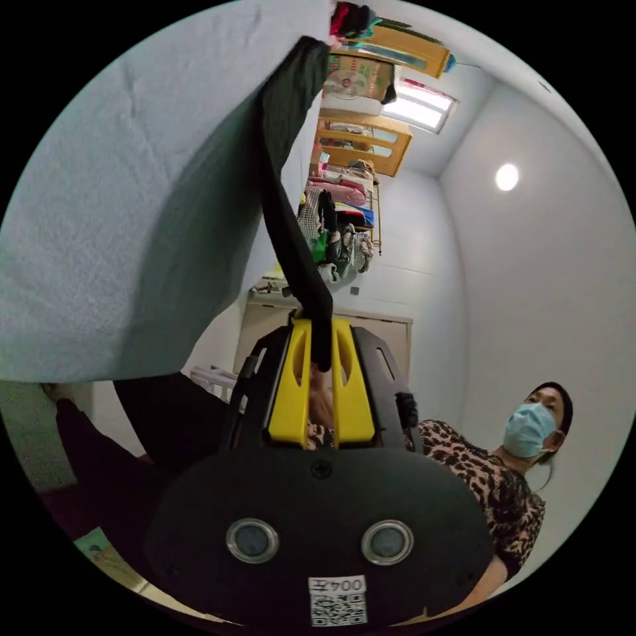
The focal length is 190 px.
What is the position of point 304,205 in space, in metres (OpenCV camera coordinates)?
(-0.129, -1.042, 1.444)

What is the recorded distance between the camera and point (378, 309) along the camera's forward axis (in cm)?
233.6

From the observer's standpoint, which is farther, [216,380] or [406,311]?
[406,311]

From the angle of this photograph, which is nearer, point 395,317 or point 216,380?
point 216,380

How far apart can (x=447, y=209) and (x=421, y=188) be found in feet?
2.095

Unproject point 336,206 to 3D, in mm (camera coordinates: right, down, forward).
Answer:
(193, -1291, 1815)

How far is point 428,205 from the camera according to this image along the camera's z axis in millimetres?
2647

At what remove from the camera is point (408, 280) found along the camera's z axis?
94.41 inches

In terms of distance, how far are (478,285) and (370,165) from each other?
241.7 cm

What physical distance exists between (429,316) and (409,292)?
43.0cm

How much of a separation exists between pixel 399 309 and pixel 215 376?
88.79 inches

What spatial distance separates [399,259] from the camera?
2.448m

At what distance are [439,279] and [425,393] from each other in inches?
64.48

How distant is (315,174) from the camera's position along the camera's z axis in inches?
76.76

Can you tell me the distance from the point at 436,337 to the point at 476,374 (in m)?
0.794

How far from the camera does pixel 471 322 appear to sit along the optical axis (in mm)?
2212

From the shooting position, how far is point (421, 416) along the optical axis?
2.087 meters

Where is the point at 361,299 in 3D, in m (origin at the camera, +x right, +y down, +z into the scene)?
(0.539, -0.318, 2.353)

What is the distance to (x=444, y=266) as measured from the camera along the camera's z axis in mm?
2440

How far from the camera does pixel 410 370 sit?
7.226 ft
